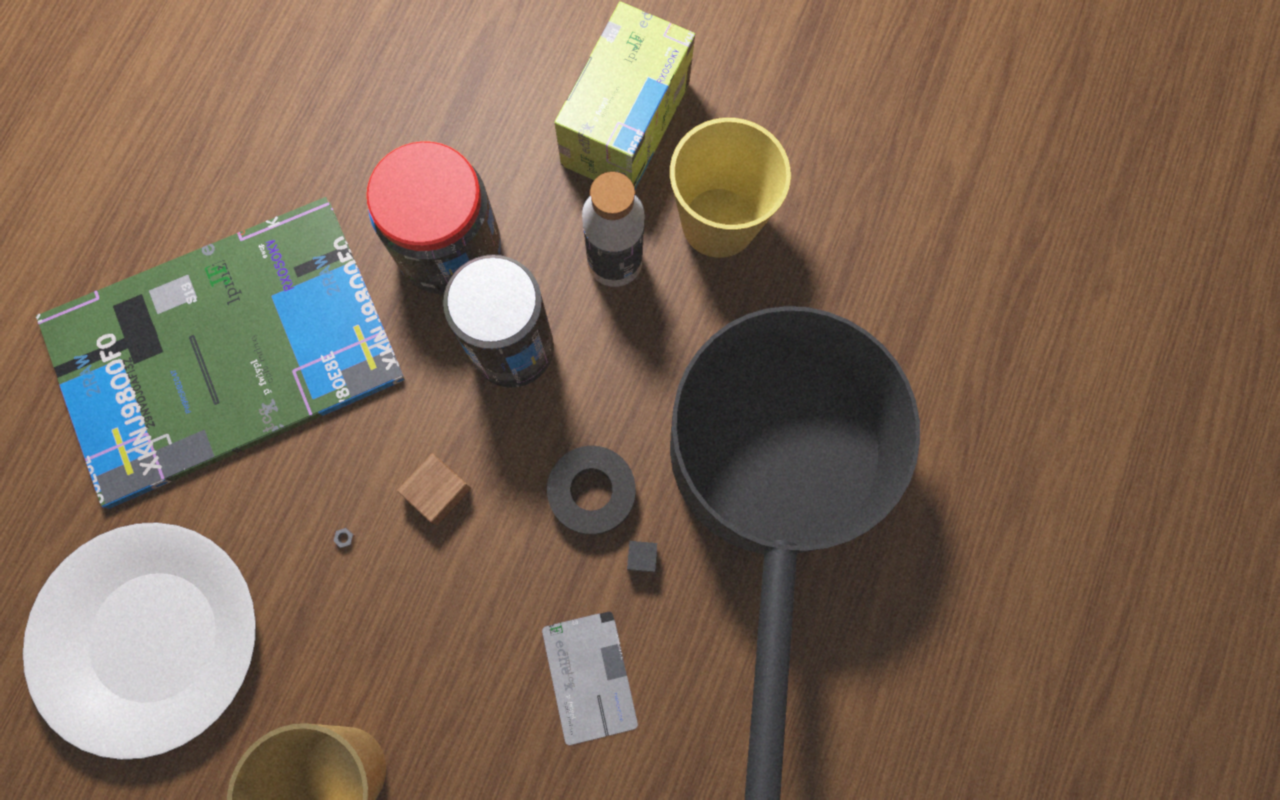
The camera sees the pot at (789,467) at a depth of 74 centimeters.
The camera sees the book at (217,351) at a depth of 74 centimeters.
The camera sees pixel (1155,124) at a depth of 81 centimeters.
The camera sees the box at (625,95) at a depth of 73 centimeters.
